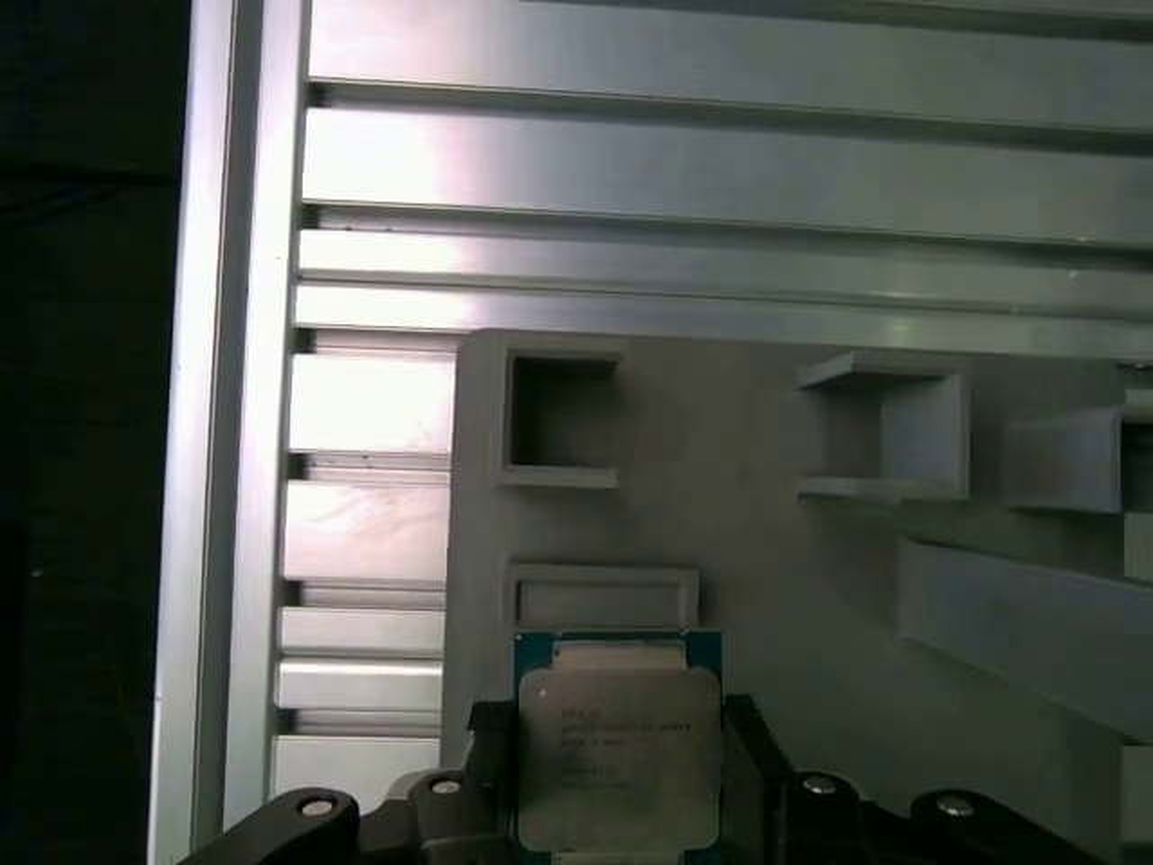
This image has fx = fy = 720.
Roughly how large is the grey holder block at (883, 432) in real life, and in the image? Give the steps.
Physical span ≈ 3.9 cm
Endpoints: (883, 352), (883, 498)
Span in pixels = 498 - 352 = 146 px
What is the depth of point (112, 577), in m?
1.029
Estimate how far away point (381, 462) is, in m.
0.228
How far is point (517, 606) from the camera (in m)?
0.208
